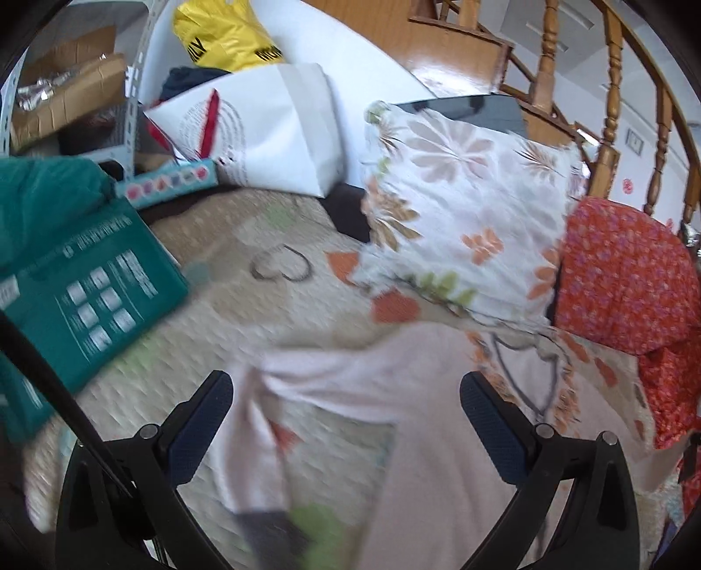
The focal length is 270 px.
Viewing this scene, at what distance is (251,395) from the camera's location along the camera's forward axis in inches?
10.19

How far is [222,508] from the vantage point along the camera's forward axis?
15.5 cm

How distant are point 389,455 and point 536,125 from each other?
741mm

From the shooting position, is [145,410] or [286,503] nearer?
[286,503]

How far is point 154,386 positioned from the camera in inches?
8.71

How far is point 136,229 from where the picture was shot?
0.29 meters

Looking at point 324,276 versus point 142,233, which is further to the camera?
point 324,276

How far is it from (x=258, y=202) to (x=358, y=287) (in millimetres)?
298

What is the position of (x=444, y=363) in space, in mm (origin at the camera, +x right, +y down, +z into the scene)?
(140, 100, 362)

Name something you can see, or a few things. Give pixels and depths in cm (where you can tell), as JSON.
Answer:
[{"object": "floral pillow", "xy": [464, 206], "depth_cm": 43.7}, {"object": "pale pink small garment", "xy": [421, 421], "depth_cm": 28.4}, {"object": "wooden stair railing", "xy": [613, 87]}, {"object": "patterned bedspread", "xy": [246, 306], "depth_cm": 35.6}, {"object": "red floral cushion", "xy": [627, 272]}, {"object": "yellow bag", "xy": [228, 34]}]

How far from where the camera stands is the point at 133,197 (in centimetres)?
33.0

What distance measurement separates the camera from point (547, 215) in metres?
0.39

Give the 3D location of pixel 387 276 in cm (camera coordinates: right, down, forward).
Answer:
(7.1, -3.2, 46.8)

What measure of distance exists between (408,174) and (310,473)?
19.48 inches

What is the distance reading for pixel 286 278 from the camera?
0.43 m

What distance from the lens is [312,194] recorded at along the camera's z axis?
58.5cm

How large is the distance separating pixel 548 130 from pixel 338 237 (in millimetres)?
609

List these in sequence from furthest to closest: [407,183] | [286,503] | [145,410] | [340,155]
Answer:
[340,155]
[407,183]
[145,410]
[286,503]
